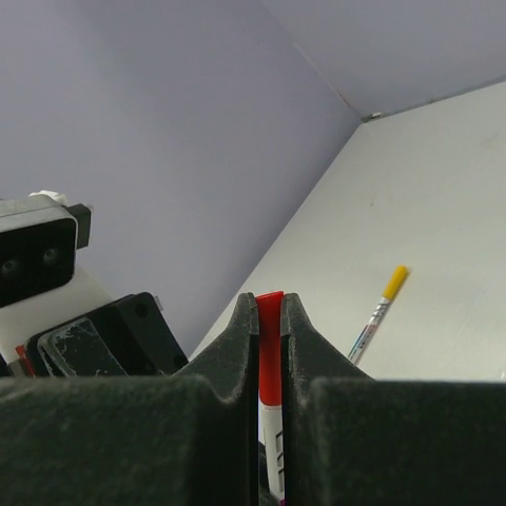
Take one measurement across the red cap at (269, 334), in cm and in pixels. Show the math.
Actual span ≈ 3.5 cm
Edge pixels: (269, 293), (269, 405)
Apparent span = 405 − 293 = 112 px
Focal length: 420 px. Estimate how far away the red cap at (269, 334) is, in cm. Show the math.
Depth = focal length × actual span ÷ apparent span = 420 × 3.5 ÷ 112 = 13.1 cm
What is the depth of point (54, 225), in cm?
18.0
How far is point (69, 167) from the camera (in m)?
0.675
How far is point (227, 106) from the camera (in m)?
0.771
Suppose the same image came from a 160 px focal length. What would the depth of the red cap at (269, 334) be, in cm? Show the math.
Depth = focal length × actual span ÷ apparent span = 160 × 3.5 ÷ 112 = 5.0 cm
